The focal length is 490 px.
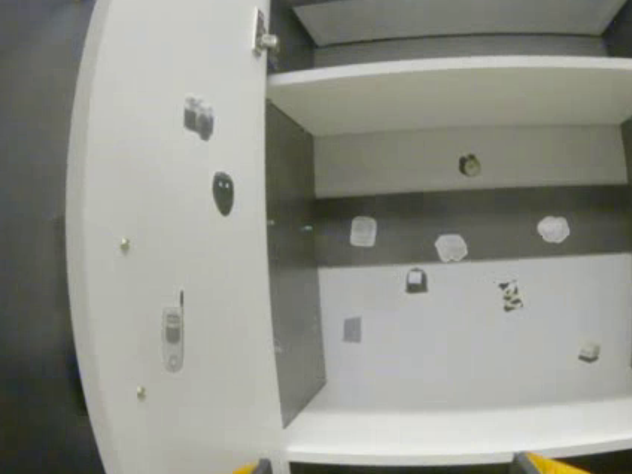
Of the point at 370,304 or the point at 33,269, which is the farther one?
the point at 33,269

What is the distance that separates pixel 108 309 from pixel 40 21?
1059mm

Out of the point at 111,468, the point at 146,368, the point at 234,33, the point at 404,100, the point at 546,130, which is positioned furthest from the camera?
the point at 546,130

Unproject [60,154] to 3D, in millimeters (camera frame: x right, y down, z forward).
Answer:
(-606, -219, 991)

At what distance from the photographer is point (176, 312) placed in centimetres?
30.6

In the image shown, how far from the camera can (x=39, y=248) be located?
0.924 meters

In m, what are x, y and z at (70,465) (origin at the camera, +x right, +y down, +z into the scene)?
(-0.587, 0.570, 0.868)

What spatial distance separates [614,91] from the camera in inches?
18.43

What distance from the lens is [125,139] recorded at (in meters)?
0.263

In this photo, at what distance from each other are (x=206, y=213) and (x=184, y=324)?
9.7 centimetres

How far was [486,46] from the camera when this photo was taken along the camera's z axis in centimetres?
66.1

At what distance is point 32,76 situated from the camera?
896mm

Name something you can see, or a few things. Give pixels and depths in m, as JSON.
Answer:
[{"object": "cabinet", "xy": [473, 158], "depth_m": 0.670}]

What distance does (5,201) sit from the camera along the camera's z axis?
850 mm

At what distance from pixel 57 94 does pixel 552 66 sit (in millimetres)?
1043

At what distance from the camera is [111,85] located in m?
0.246

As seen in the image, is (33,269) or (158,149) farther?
(33,269)

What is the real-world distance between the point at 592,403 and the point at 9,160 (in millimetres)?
1148
